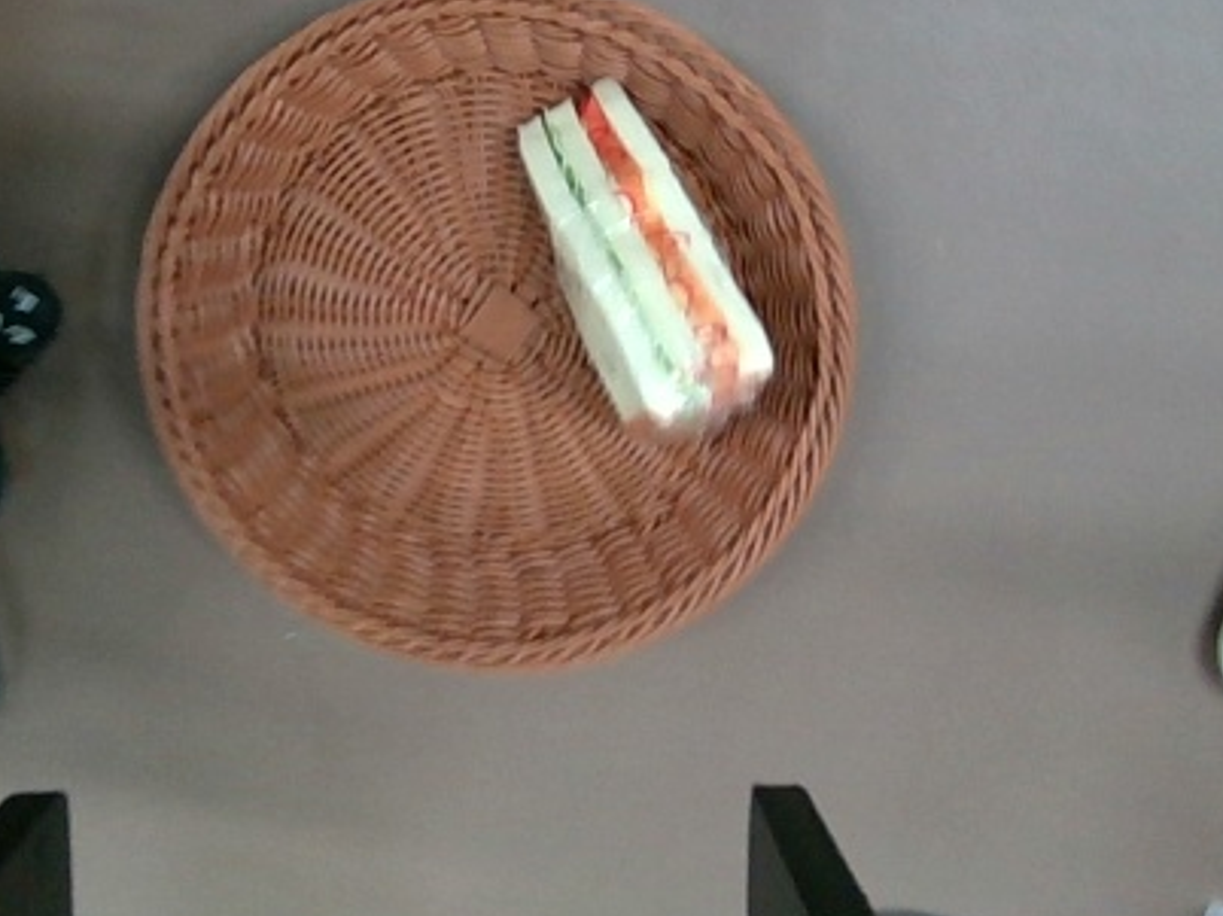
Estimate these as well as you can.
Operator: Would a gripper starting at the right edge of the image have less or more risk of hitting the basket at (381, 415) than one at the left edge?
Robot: Less.
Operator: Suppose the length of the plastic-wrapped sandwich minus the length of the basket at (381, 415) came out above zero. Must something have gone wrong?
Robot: Yes.
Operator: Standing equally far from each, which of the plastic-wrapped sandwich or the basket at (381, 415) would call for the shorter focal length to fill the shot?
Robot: The basket.
